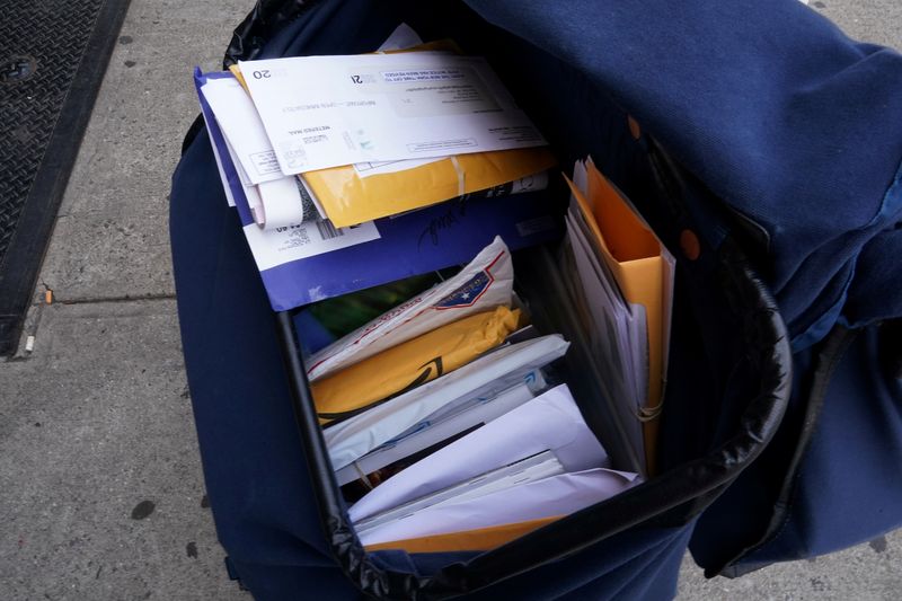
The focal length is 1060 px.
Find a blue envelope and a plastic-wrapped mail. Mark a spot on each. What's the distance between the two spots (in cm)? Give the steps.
Blue envelope: pixel (397, 236), depth: about 96.9 cm
Plastic-wrapped mail: pixel (426, 311), depth: about 94.3 cm
Offset in the image plane: about 7.4 cm
Depth offset = 96.9 - 94.3 = 2.6 cm
Total distance = sqrt(offset in the image plane^2 + depth offset^2) = sqrt(7.4^2 + 2.6^2) = 7.8 cm
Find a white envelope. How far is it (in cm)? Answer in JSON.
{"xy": [382, 108], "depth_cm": 95.4}
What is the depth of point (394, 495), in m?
0.859
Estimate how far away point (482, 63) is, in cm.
102.8
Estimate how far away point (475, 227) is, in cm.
99.2
